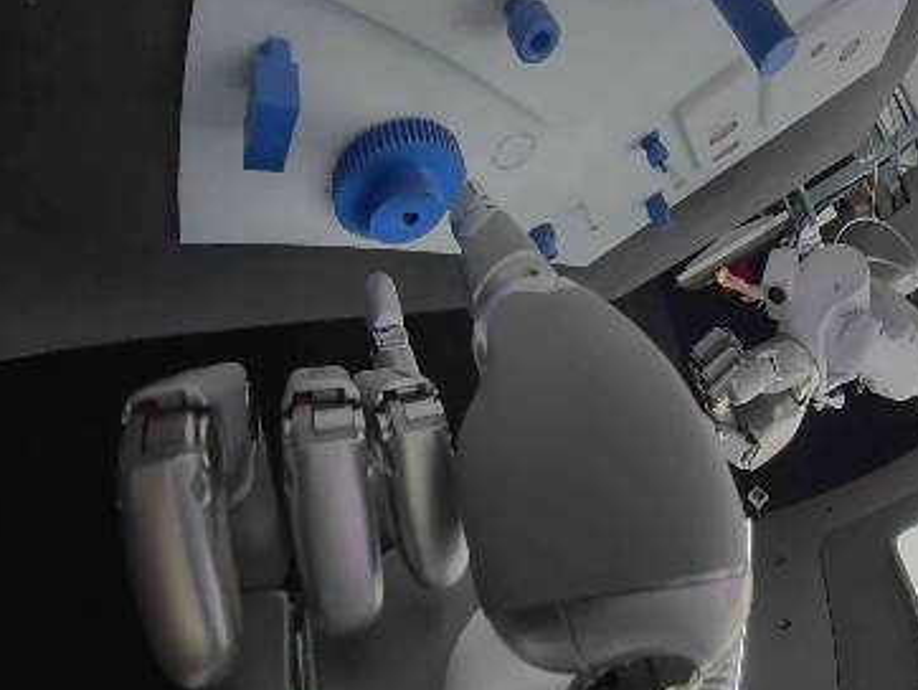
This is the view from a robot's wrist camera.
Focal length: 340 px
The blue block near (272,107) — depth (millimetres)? 67 millimetres.
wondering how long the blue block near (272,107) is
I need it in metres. 0.030 metres.
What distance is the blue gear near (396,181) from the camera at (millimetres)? 126 millimetres.
